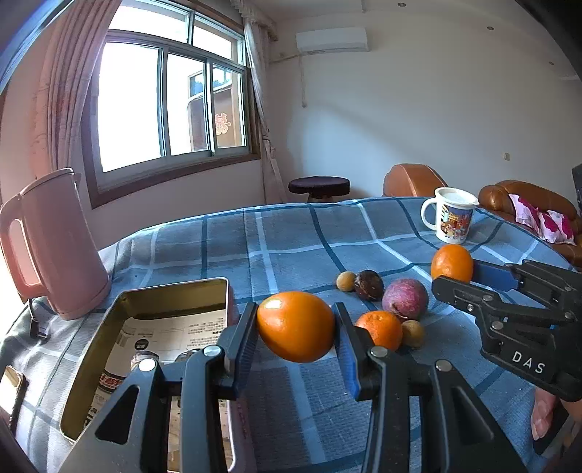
(1) Is the round orange fruit at column 295, row 324 narrow enough to be grasped by fingers that can open only to 0.9 in? Yes or no?
Solution: no
(2) Measured from the camera, is the round orange fruit at column 295, row 324 farther or closer than the purple-red round fruit at column 405, row 298?
Solution: closer
(3) Left or right: in which direction does the purple-red round fruit at column 405, row 298 need to move to be horizontally centred, with the camera kept still?
Solution: left
(4) The dark round fruit at column 368, row 285 is fixed in place. Closer to the camera or farther from it: which way does the round orange fruit at column 295, row 324 have to go to reach it?
Solution: farther
(5) If the purple-red round fruit at column 405, row 298 stays put, which way does the round orange fruit at column 295, row 324 go to reach it, right or left?
Solution: right
